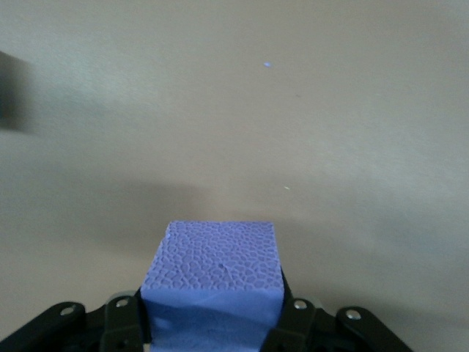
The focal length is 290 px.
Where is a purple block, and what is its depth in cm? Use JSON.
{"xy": [212, 286], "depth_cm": 11.3}
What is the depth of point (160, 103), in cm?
26.1
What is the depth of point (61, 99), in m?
0.26
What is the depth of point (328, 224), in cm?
28.0
